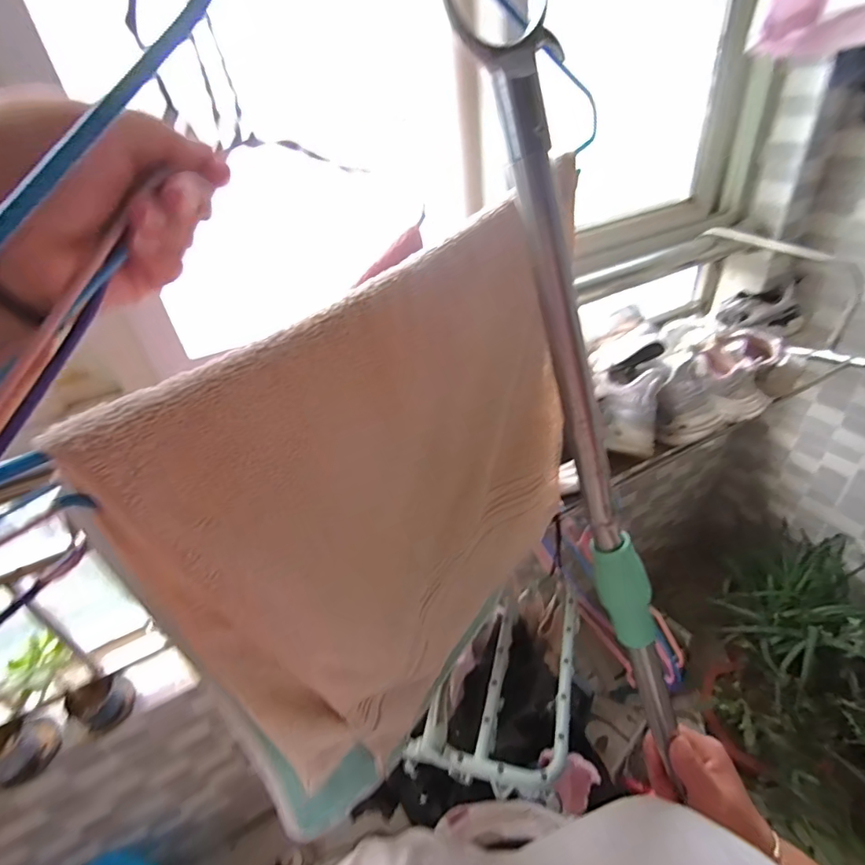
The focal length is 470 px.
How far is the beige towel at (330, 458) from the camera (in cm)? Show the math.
Opposite edges: (40, 447), (519, 209)
Physical size ~ 37.3 cm
Size in the image = sqrt((519 - 40)**2 + (447 - 209)**2) = 535 px
Distance = focal length * physical size / size in the image = 470 * 37.3 / 535 = 32.8 cm
